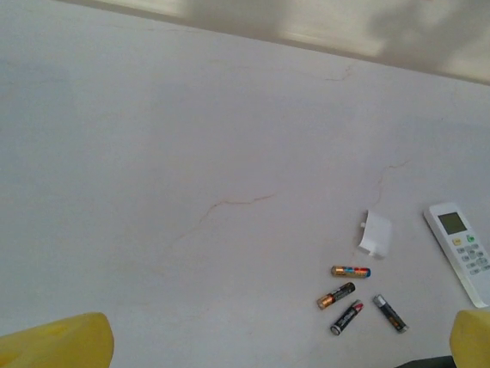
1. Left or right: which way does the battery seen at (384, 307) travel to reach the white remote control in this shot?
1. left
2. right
2
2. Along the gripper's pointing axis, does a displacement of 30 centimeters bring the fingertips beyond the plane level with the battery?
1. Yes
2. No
1
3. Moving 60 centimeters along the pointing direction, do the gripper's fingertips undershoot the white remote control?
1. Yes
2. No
2
